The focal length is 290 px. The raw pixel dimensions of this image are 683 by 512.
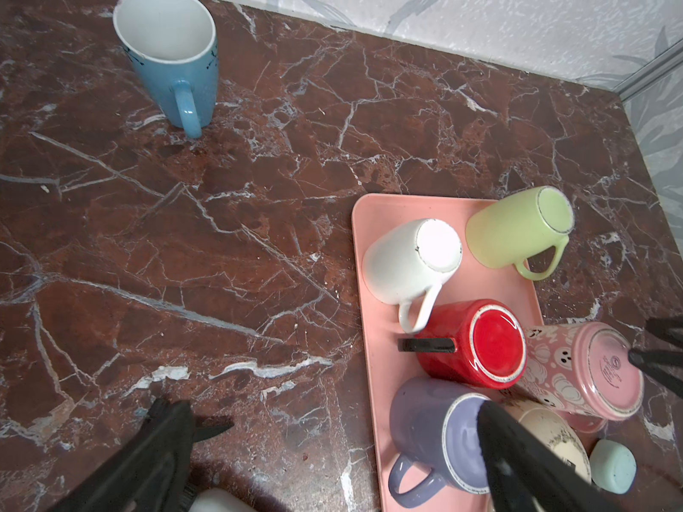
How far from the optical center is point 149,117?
33.5 cm

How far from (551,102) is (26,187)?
822mm

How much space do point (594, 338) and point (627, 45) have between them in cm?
66.2

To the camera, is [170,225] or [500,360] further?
[170,225]

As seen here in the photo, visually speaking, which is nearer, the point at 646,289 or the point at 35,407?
the point at 35,407

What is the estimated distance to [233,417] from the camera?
0.283m

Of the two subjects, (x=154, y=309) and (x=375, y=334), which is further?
(x=375, y=334)

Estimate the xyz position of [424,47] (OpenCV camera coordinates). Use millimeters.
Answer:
(147, -345, 508)

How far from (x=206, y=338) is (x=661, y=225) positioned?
32.93 inches

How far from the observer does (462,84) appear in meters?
0.512

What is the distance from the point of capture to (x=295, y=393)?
0.305 m

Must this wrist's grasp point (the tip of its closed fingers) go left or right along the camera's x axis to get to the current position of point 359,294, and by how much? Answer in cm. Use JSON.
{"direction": "right", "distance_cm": 2.3}

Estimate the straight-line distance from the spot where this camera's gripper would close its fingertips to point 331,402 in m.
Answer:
0.240

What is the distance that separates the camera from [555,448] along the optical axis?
274 millimetres

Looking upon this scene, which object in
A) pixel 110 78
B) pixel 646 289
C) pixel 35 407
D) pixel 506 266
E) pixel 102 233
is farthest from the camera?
pixel 646 289

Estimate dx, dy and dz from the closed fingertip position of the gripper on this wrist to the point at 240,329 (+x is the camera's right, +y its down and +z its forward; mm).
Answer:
(-106, 22, 211)

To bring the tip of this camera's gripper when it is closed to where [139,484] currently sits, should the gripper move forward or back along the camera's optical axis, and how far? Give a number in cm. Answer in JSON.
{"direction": "back", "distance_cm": 2.4}

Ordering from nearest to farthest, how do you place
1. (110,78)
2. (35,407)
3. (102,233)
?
(35,407), (102,233), (110,78)

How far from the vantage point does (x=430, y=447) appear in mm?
259

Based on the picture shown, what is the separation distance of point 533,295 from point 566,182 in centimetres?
24.5

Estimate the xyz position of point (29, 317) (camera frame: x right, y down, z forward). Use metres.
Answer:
(-0.283, 0.052, 0.257)

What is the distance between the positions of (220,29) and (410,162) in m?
0.318

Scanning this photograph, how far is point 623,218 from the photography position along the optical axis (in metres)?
0.549

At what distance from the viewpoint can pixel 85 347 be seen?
263 mm

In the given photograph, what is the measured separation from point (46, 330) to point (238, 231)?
0.620 ft

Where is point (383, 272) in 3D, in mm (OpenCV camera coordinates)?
(46, 17, 316)

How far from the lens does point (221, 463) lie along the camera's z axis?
27.1 cm
